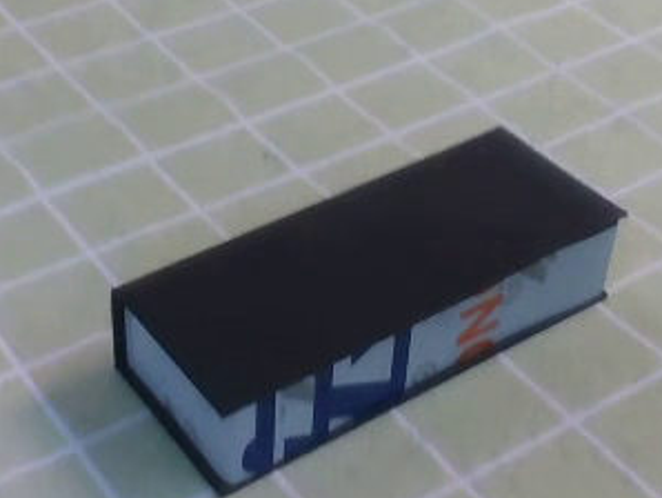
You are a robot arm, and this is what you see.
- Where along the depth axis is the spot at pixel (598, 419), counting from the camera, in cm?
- 44.4 cm
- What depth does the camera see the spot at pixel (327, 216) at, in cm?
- 45.4 cm
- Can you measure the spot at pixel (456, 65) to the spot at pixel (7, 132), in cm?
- 19.6 cm
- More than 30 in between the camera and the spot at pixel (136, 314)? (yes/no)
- no
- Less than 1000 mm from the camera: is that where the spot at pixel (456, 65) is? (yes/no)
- yes
